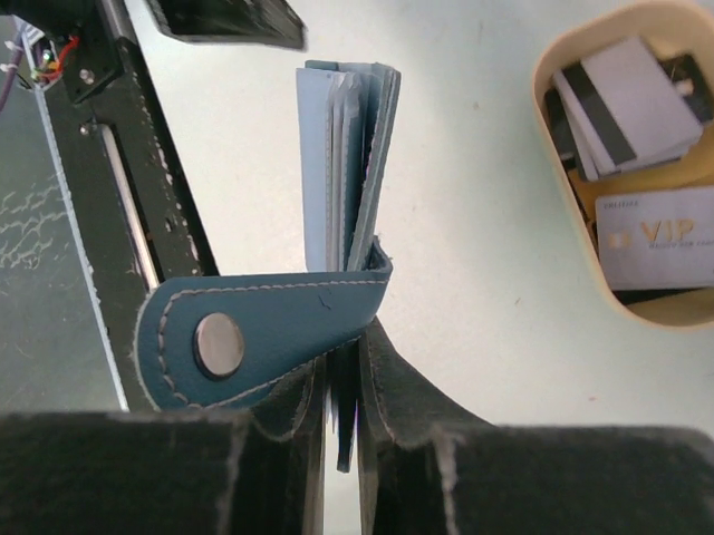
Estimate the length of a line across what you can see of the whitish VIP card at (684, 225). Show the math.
True size: about 5.6 cm
Endpoints: (681, 190), (690, 286)
Size in pixels = sqrt((690 - 681)^2 + (286 - 190)^2) = 96 px
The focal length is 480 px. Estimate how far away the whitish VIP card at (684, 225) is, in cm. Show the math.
Distance from the camera = focal length * true size / size in pixels = 480 * 5.6 / 96 = 28.0 cm
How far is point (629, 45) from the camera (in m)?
0.30
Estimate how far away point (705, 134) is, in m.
0.28
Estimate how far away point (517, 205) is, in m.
0.33
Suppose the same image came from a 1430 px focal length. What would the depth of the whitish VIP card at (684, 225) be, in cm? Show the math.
Distance from the camera = focal length * true size / size in pixels = 1430 * 5.6 / 96 = 83.4 cm
